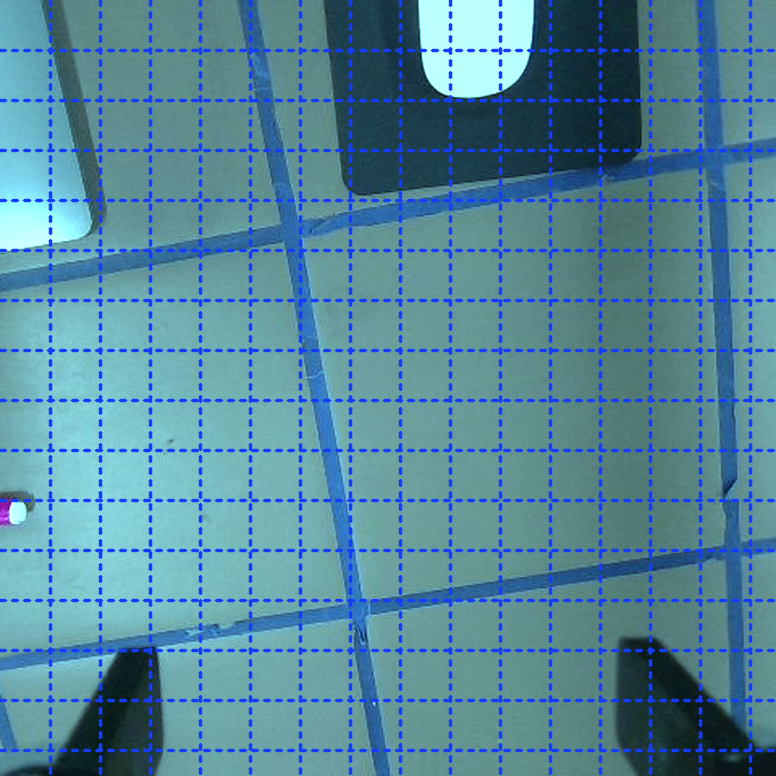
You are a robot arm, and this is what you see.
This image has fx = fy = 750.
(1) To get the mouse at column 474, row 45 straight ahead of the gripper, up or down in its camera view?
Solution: up
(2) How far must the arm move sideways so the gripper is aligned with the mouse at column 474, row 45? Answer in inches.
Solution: right by 2.4 inches
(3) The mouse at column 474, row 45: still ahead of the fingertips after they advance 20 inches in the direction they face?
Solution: no
